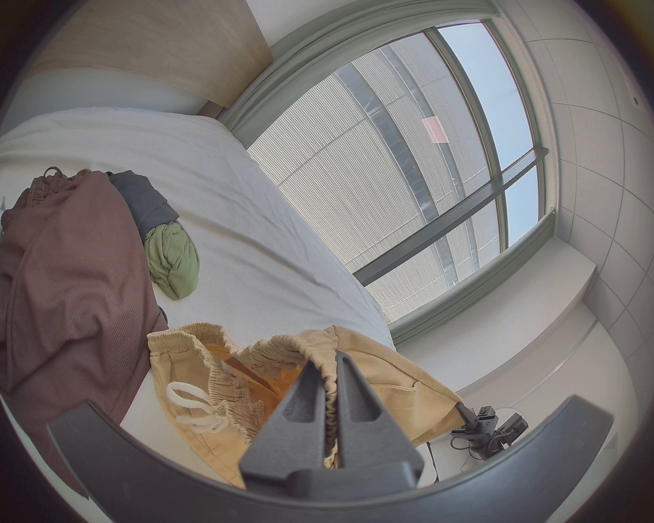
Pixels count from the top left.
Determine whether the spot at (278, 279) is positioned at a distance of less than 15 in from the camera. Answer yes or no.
no
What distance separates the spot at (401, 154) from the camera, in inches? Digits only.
43.2
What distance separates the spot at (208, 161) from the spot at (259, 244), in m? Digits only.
0.374
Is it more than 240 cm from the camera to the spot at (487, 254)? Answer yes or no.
no
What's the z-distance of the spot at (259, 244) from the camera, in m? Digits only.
0.514
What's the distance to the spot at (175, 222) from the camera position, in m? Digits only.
0.273
